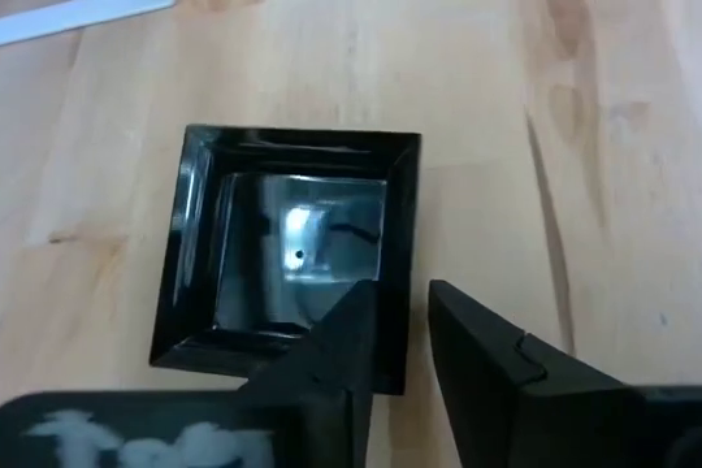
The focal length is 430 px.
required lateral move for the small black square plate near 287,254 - left
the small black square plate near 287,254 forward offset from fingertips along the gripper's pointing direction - 0.4 in
